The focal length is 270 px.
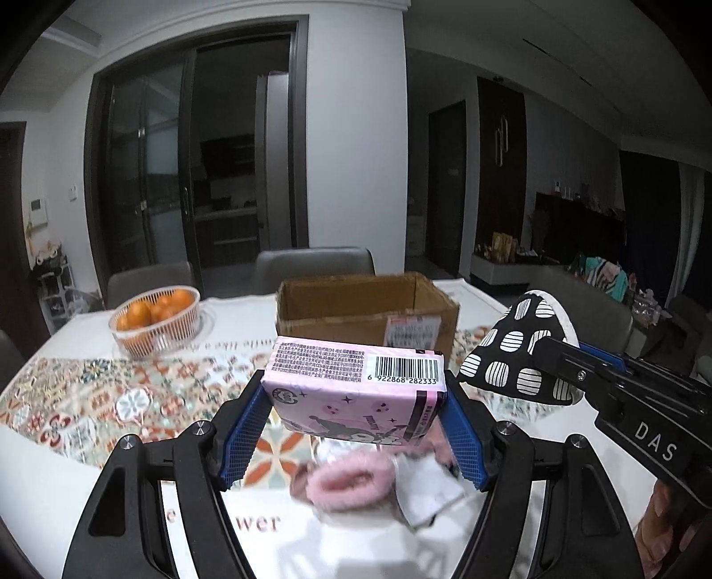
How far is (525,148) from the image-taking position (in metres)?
2.15

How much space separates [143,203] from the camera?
1271mm

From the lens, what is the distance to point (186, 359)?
0.47 meters

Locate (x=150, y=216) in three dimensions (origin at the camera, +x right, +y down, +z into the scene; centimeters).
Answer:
(-128.9, -55.2, 132.8)

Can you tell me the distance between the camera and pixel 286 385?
9.6 centimetres

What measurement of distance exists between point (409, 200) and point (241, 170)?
2.29 m

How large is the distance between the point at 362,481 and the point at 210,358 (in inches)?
15.45

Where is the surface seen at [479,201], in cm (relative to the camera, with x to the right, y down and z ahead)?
(123.7, -98.6, 233.1)

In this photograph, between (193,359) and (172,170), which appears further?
(172,170)

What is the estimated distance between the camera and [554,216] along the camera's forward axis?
2.35m

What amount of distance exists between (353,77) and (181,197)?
1.22m

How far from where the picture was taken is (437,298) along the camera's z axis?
388 mm

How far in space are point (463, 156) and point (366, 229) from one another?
6.048 ft

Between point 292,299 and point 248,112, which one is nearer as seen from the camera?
point 292,299

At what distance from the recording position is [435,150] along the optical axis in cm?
303.8

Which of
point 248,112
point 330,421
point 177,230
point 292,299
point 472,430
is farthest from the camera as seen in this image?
point 248,112

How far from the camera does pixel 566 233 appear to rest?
2.45 metres

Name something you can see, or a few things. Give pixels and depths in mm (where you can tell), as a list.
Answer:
- pink fluffy scrunchie (351, 483): 213 mm
- pink tissue pack (356, 388): 94 mm
- open cardboard box (369, 312)
